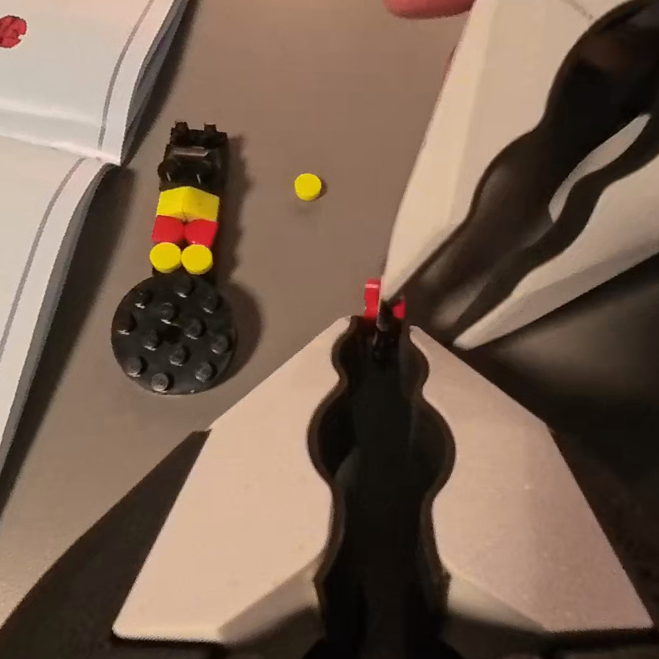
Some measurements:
Input: What's the spatial distance between the loose yellow round stud seen at (308, 186) and the point at (392, 322) (inches)?
Output: 2
Input: What's the spatial distance between the point at (523, 439) and the partly built model seen at (185, 223) (inches)?
Output: 4
Input: What's the spatial distance between the point at (74, 353) and the black round plate seen at (174, 340) (inches)?
Output: 1
Input: What's the spatial distance between the point at (17, 47) and the point at (545, 100) (inches)?
Output: 6
Input: What's the spatial distance between the point at (643, 102) and the point at (537, 631) (inches)?
Output: 7
